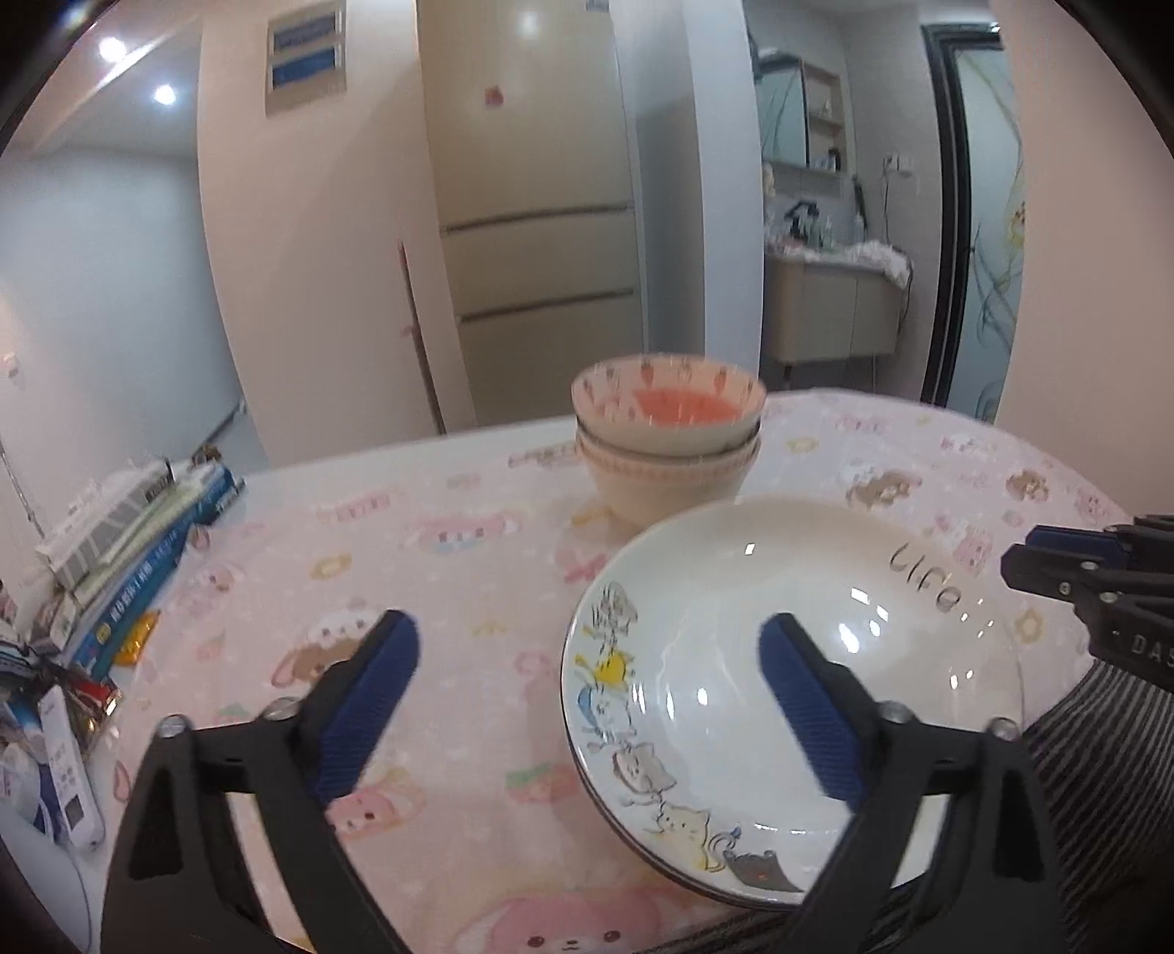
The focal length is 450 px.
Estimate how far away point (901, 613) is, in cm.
18.3
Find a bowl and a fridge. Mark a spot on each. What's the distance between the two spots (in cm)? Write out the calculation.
Bowl: pixel (646, 488), depth ≈ 24.7 cm
Fridge: pixel (523, 107), depth ≈ 79.7 cm
Gap in the image plane ≈ 94.9 cm
Depth gap = 79.7 − 24.7 = 55.0 cm
Total distance = √(gap in the image plane² + depth gap²) = √(94.9² + 55.0²) = 109.7 cm
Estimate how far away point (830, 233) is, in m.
1.625
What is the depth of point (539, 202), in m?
0.946
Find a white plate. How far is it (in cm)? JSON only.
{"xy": [687, 750], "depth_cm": 14.9}
